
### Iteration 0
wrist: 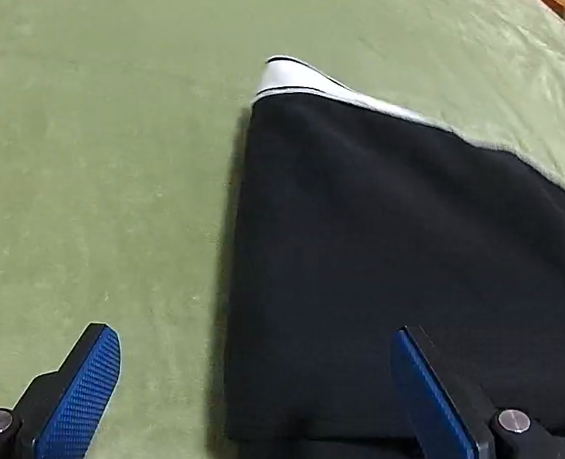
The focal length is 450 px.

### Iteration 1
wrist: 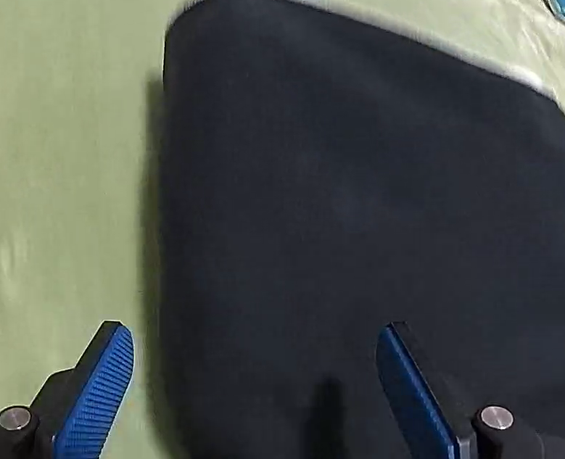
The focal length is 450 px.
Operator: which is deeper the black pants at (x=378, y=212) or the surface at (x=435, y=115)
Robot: the surface at (x=435, y=115)
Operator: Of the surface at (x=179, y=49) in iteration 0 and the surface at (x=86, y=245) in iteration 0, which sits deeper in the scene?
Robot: the surface at (x=179, y=49) in iteration 0
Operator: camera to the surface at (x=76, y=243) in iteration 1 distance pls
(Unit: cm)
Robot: 19.7 centimeters
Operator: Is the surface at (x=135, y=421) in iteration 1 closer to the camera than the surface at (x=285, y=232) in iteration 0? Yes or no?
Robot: yes
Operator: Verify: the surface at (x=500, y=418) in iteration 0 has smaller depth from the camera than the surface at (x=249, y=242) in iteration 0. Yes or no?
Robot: yes
